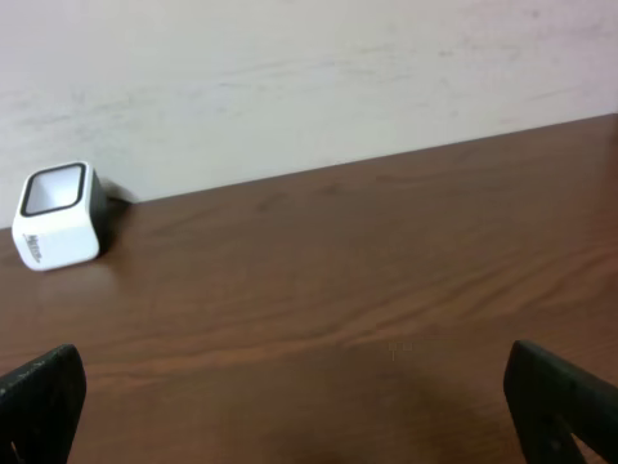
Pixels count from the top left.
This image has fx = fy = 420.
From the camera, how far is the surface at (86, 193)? About 18.9 inches.
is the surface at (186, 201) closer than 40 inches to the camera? Yes.
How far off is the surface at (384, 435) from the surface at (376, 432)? About 0.2 inches.
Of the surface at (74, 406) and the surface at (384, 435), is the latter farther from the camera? Yes.
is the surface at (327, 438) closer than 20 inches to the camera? Yes.
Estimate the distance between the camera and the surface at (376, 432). About 10.1 inches.
